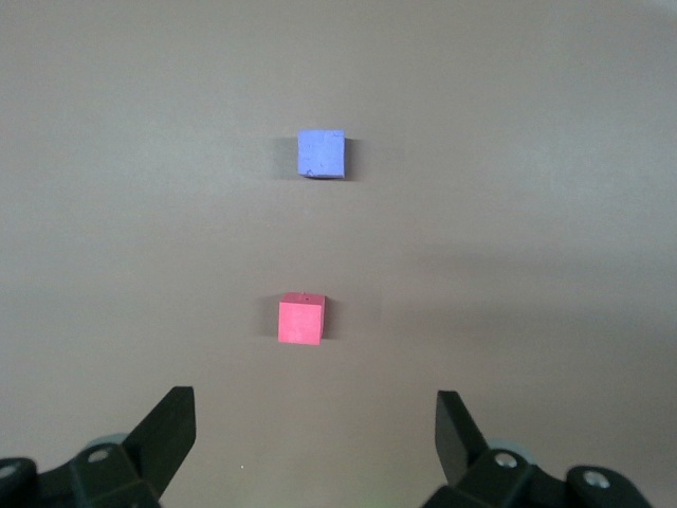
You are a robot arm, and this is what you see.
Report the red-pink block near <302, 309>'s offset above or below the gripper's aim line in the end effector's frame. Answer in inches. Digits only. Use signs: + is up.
-1.8
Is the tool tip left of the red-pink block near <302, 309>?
No.
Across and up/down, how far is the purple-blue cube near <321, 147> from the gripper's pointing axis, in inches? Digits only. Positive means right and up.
(-0.7, 6.9)
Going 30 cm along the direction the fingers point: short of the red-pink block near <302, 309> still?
Yes.
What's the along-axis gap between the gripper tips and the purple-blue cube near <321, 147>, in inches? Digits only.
15.7
